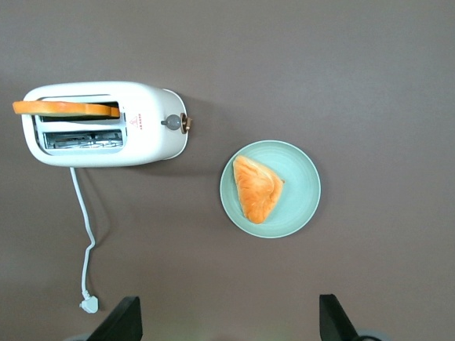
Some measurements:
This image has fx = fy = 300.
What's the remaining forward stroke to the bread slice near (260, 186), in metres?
Approximately 0.424 m
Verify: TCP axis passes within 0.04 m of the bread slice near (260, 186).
Yes
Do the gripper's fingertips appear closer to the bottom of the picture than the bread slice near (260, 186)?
Yes
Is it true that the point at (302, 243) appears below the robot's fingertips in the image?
No
